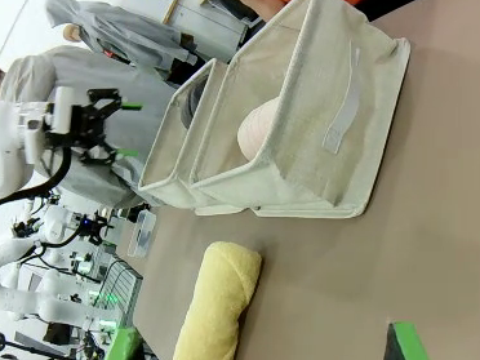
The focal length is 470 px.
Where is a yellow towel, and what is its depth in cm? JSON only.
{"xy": [230, 267], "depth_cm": 60.7}
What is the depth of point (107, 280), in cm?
274.8
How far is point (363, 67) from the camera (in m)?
0.477
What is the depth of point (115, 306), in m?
2.326
